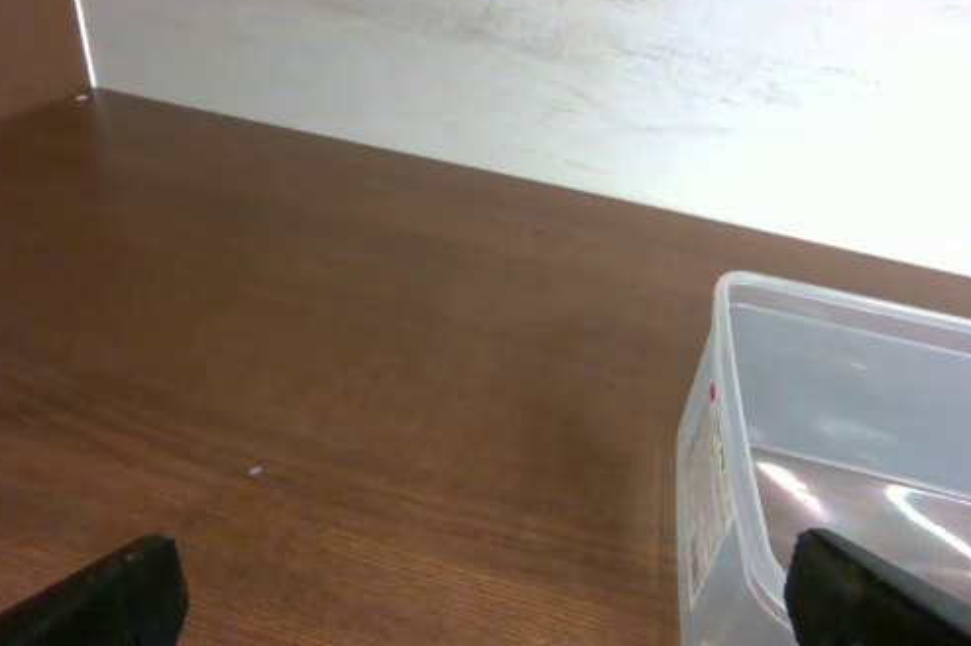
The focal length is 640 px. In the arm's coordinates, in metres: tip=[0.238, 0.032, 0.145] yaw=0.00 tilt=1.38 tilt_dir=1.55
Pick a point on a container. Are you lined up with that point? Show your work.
Container: pixel (893, 425)
Spot straight below the gripper: below the image
Gap right in the image ≈ 0.229 m
Gap up in the image ≈ 0.184 m
Image right, in the arm's axes = (cos(yaw), sin(yaw)) = (cos(0.00), sin(0.00)) = (1.000, 0.000)
Image up, in the arm's axes = (-sin(yaw), cos(yaw)) = (0.000, 1.000)
Move = gap right · image right + gap up · image up = 0.229 · (1.000, 0.000) + 0.184 · (0.000, 1.000) = (0.229, 0.184) m
Target = tip + move = (0.238, 0.032) + (0.229, 0.184) = (0.467, 0.216) m
Distance to move = √(0.229² + 0.184²) = 0.294 m
Lined up (within 0.02 m)? 0.294 ≥ 0.02, so no
